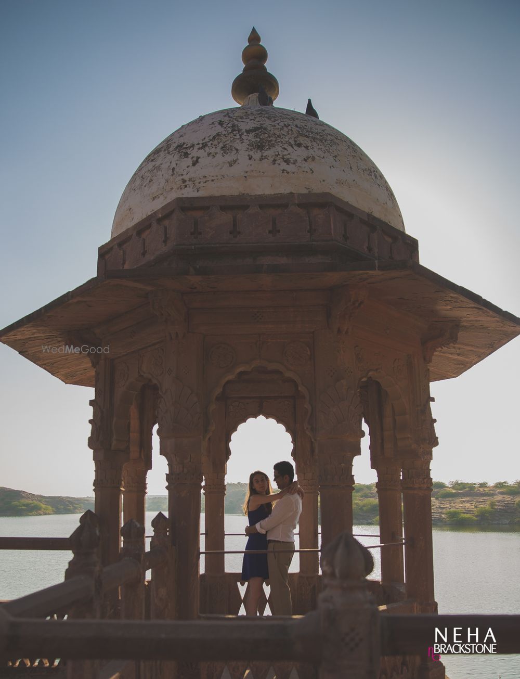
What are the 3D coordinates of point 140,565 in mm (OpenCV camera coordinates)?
(-950, 1789, 5059)

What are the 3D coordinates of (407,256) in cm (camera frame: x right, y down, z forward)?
(173, -97, 746)

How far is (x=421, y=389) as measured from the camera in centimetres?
793

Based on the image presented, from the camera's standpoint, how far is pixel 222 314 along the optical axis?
6.84 metres

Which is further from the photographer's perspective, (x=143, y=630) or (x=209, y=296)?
(x=209, y=296)

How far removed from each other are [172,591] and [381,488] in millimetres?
4157

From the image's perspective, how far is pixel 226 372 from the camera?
682cm

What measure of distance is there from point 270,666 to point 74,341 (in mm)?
4403

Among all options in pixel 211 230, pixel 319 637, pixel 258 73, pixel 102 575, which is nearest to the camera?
pixel 319 637

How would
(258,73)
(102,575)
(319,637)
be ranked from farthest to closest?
(258,73) > (102,575) > (319,637)

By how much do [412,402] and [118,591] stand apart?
172 inches

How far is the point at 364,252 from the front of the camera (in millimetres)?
6848

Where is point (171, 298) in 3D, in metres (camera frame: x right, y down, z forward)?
(-0.91, -0.42, 6.54)

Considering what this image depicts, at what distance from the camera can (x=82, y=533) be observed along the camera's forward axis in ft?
14.0

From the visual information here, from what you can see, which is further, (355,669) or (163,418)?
(163,418)

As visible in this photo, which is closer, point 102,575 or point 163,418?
point 102,575

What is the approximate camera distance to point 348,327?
668 centimetres

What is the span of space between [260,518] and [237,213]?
343 cm

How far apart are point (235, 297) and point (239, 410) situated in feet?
13.4

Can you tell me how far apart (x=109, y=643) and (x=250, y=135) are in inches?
230

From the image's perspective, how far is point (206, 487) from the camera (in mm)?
10547

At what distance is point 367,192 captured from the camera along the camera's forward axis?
296 inches

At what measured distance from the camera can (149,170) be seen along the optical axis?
763cm
